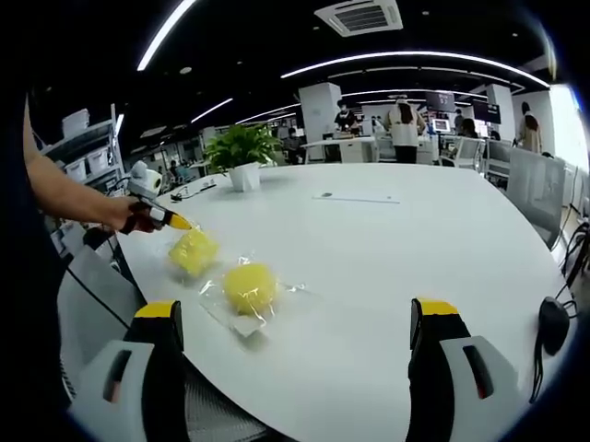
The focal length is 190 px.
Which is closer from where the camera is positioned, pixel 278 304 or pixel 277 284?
pixel 278 304

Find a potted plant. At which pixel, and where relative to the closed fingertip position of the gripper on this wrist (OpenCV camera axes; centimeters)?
[242,152], offset (-25.3, -35.6, 70.5)

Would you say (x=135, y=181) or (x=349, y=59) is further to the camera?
(x=349, y=59)

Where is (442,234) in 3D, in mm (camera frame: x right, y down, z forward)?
(328, 37, 342)

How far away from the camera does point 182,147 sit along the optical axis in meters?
5.32

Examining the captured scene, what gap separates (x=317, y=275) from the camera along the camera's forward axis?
1.025 feet

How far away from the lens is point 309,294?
27.6cm

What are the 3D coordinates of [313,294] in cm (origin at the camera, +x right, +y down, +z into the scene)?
(2.7, 11.4, 27.4)

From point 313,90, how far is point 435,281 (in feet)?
18.79

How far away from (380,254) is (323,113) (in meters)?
5.36

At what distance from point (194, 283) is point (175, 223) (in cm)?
13.5

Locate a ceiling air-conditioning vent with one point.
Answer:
(359, 17)

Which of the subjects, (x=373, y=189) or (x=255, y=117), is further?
(x=255, y=117)

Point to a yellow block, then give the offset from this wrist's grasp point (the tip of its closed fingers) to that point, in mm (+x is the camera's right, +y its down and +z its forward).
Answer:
[193, 250], offset (-227, 14, 237)

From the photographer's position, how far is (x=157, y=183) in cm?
36.4

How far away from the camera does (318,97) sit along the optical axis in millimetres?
4633

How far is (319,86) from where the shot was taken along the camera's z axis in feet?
14.68

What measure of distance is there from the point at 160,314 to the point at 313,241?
0.37m

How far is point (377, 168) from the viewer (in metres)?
1.02

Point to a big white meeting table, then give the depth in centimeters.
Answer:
(387, 276), 27.5 centimeters

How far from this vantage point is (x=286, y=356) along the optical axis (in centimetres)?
18.1
